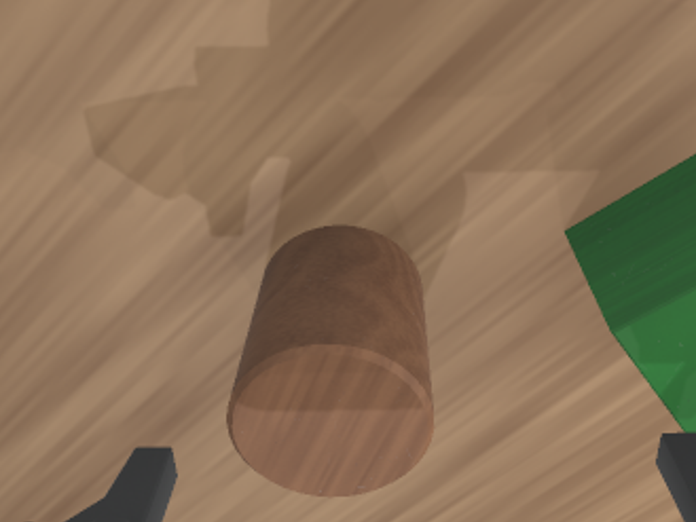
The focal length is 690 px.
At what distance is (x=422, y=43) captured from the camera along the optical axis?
15.8cm

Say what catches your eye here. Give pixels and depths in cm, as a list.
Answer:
- cylinder (335, 366): 14.3 cm

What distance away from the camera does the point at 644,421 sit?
21.9 centimetres

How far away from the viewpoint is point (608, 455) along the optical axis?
0.228 meters

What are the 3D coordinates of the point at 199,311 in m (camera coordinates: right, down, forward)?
(-0.042, 0.014, 0.203)

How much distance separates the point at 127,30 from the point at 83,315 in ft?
0.283

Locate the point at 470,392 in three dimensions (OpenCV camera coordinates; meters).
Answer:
(0.038, 0.040, 0.215)

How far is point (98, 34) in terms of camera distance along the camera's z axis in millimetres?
160

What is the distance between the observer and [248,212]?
184 mm

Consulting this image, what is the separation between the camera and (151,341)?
0.687 ft

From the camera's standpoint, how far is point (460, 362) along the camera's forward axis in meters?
0.209

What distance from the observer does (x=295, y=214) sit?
7.25 inches

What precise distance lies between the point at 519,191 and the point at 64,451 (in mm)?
169
